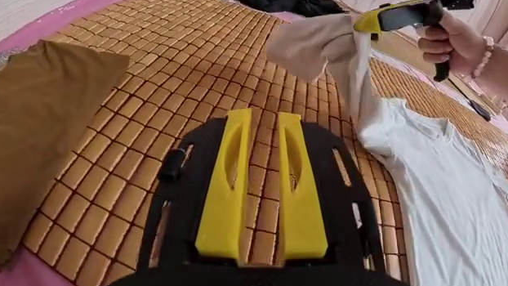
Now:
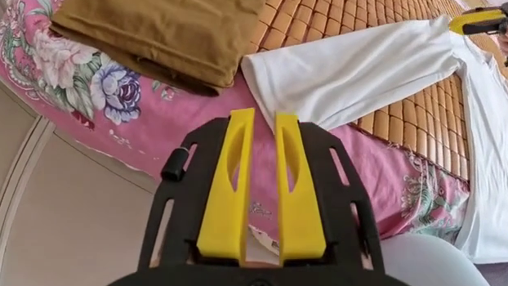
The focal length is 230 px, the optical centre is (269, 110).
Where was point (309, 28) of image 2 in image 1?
[127, 185]
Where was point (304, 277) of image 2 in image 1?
on the gripper
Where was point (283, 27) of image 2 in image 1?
[91, 190]
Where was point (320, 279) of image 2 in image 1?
on the gripper
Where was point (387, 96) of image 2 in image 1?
hidden
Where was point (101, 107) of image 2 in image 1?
out of view
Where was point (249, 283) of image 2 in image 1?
on the gripper
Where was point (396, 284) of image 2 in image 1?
on the gripper
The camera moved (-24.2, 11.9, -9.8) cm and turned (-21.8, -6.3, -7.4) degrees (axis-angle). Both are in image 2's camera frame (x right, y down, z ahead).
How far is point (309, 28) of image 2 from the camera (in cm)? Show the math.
In image 1: (127, 185)
Lens distortion: too large to triangulate
Depth ≈ 40.7 cm
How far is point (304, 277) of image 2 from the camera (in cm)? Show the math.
In image 1: it moves with the camera, so can't triangulate
Depth ≈ 4.9 cm
